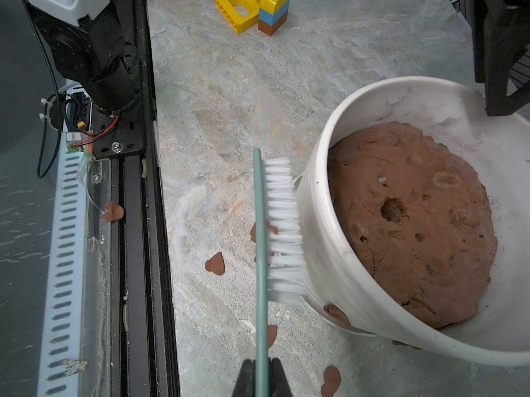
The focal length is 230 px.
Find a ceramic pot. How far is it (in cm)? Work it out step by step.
Pixel: (321, 244)
Endpoints: (435, 78), (435, 352)
Apparent size = 352 − 78 = 274 px
Actual size ≈ 17.8 cm
Depth = focal length × actual size / apparent size = 230 × 17.8 / 274 = 14.9 cm
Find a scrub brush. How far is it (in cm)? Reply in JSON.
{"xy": [282, 230], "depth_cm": 10.1}
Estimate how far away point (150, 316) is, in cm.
26.6
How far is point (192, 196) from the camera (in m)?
0.305
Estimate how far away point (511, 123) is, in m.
0.174
